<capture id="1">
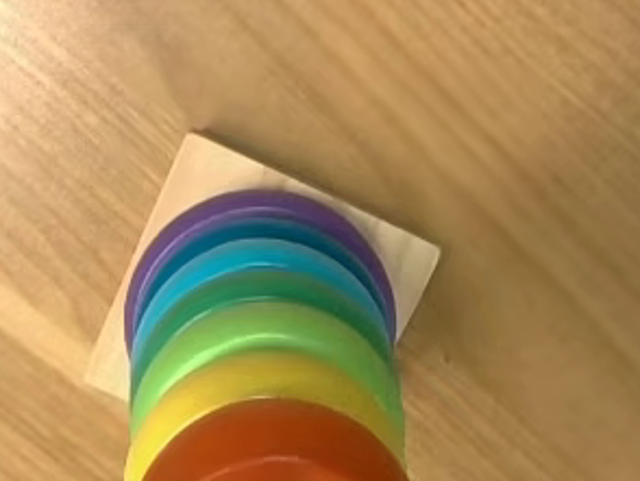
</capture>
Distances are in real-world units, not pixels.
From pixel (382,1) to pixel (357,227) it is 6.8 cm.
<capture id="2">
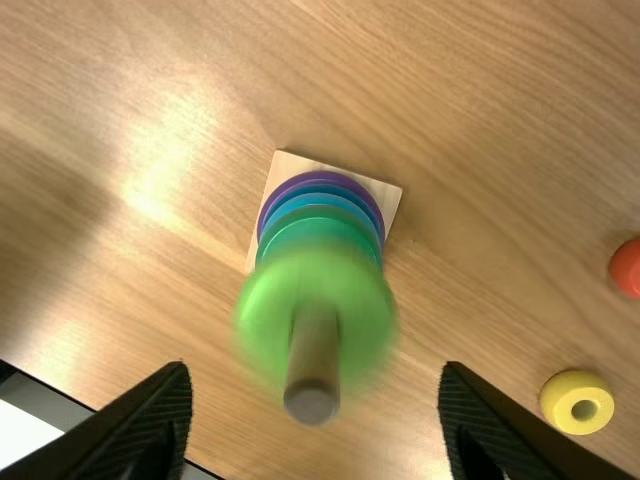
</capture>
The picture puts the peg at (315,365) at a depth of 9.6 cm.
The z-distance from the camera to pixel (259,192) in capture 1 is 23.7 cm.
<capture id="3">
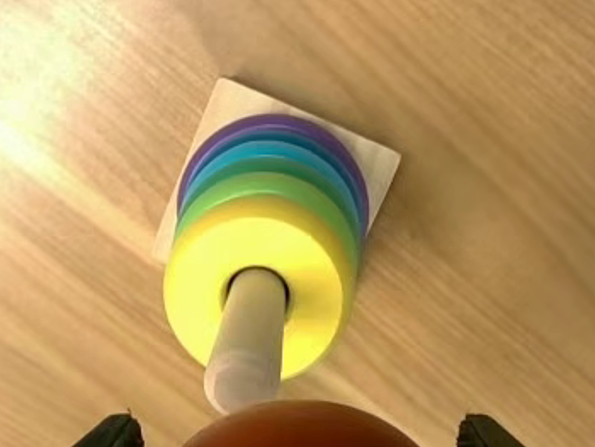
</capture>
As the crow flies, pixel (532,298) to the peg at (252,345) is 22.1 cm.
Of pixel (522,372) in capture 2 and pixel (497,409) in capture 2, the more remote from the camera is pixel (522,372) in capture 2.
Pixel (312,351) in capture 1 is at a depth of 15.3 cm.
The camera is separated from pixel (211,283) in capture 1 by 18.4 cm.
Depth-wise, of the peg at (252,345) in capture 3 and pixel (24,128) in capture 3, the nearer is the peg at (252,345) in capture 3.
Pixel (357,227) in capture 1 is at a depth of 25.2 cm.
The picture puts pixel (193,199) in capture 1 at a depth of 24.6 cm.
